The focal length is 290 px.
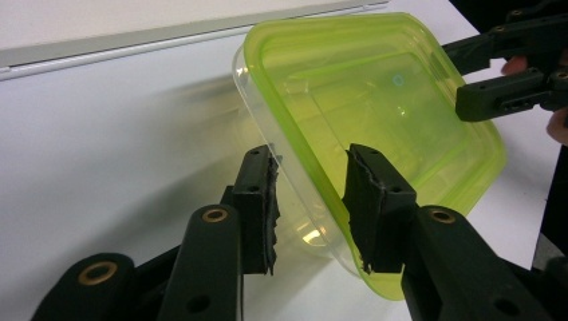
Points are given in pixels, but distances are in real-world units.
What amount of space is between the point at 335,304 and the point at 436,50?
171 mm

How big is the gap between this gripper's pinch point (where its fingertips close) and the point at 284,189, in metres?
0.035

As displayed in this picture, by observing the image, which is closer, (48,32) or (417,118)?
(48,32)

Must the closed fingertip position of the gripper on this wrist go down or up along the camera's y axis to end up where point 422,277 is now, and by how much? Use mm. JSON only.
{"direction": "down", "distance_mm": 20}

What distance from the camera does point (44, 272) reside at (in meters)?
0.096

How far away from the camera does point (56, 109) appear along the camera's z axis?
0.397 feet

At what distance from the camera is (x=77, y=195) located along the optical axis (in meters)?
0.110

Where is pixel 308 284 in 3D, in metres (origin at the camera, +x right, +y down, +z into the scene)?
(0.011, 0.057, 0.134)

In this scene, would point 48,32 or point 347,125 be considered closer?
point 48,32

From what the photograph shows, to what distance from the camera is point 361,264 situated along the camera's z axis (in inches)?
3.57

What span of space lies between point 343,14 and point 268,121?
0.211 m

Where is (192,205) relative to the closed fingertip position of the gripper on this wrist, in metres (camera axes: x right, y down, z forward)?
(-0.050, 0.012, 0.014)

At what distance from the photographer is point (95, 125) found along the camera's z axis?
0.410ft

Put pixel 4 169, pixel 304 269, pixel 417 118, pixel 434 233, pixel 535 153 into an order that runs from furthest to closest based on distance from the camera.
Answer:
pixel 535 153, pixel 417 118, pixel 304 269, pixel 4 169, pixel 434 233

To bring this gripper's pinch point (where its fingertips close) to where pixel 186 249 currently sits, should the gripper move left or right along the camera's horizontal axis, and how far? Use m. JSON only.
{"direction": "left", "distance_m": 0.029}

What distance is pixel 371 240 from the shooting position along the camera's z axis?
0.079 meters

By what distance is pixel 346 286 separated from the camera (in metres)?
0.142

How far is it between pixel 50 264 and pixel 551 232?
0.353 meters

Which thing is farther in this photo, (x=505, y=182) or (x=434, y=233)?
(x=505, y=182)

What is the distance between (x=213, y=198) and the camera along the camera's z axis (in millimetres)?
133

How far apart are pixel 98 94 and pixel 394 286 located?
144 millimetres

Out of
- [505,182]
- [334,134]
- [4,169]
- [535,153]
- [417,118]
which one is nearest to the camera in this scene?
[4,169]

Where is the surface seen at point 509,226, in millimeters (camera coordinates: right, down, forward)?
(179, 52, 228)

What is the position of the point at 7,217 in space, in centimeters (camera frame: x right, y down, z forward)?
(-9.4, 1.9, 9.8)

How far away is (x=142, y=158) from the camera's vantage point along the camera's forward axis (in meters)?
0.127

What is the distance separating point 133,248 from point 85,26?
10.1 centimetres

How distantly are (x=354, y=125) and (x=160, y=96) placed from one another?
106mm
